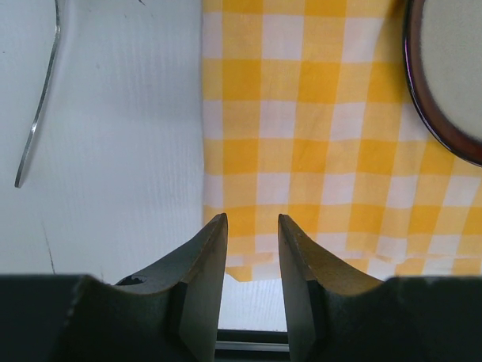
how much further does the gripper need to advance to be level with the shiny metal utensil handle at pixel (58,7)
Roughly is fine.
about 0.12 meters
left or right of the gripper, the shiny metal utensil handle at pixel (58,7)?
left
